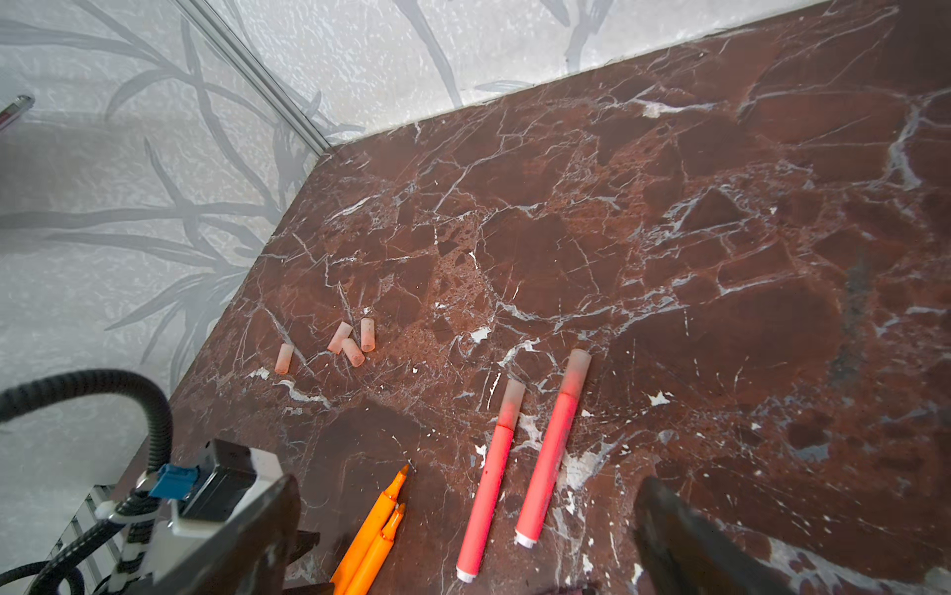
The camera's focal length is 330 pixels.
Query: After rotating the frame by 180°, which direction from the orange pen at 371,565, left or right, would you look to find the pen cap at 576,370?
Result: left
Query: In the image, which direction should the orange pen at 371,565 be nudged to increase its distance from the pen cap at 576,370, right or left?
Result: left
